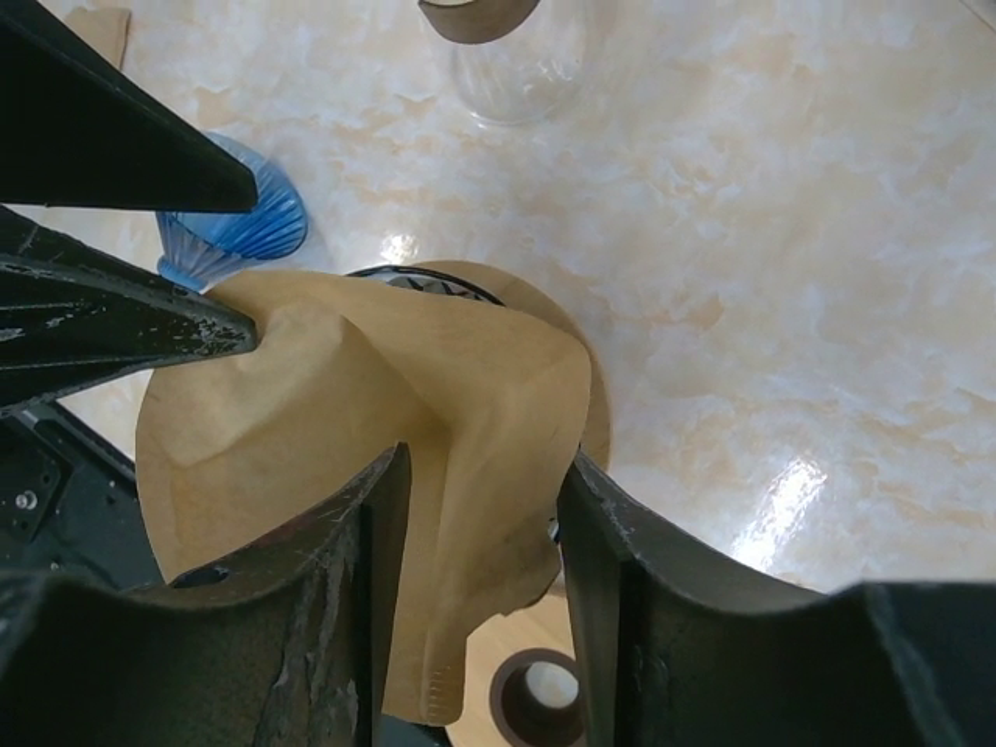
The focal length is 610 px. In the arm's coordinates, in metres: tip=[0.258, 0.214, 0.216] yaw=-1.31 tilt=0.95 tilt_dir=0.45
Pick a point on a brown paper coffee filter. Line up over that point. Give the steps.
Brown paper coffee filter: at (500, 420)
Going straight down, the gripper lands at: (580, 433)
Error right in the image ≈ 0.013 m (measured in the arm's xy plane; from this camera angle, the point appears left of the landing spot)
Error up in the image ≈ 0.010 m
Image right, in the arm's axes = (cos(yaw), sin(yaw)) = (cos(-1.31), sin(-1.31)) = (0.258, -0.966)
Image up, in the arm's axes = (-sin(yaw), cos(yaw)) = (0.966, 0.258)
Move = error right × image right + error up × image up = 0.013 × (0.258, -0.966) + 0.010 × (0.966, 0.258) = (0.013, -0.010) m
New position = tip + move = (0.258, 0.214) + (0.013, -0.010) = (0.271, 0.204) m
Distance to move = √(0.013² + (-0.010)²) = 0.016 m
Lined up before moving (within 0.02 m)? 0.016 < 0.02, so yes
